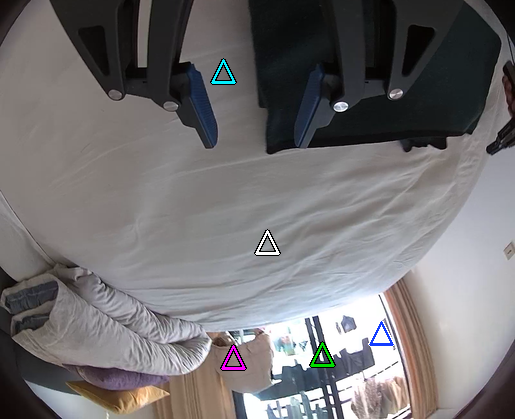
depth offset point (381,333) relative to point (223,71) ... 1855 millimetres.
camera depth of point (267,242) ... 367 millimetres.
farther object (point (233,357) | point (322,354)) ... Point (322,354).
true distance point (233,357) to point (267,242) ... 1556 millimetres.
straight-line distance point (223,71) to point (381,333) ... 3420 millimetres.
